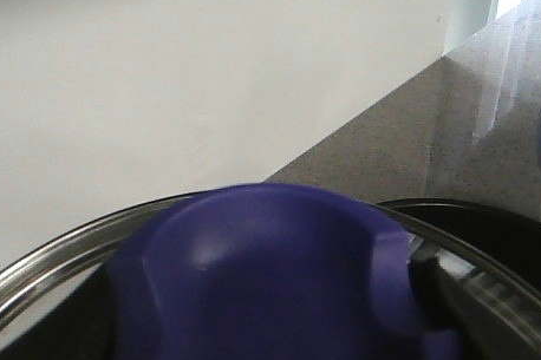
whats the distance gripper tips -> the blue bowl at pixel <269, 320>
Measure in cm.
1.6

